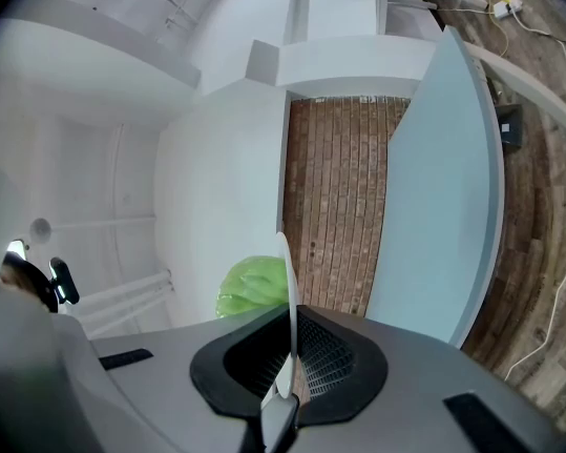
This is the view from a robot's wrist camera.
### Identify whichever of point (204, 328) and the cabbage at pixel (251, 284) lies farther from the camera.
the cabbage at pixel (251, 284)

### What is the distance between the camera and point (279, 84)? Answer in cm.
82.9 centimeters

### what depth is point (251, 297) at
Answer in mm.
110 millimeters

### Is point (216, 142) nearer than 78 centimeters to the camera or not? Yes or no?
no

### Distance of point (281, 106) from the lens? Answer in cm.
89.0 centimeters

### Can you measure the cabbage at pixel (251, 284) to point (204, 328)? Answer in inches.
1.9 inches

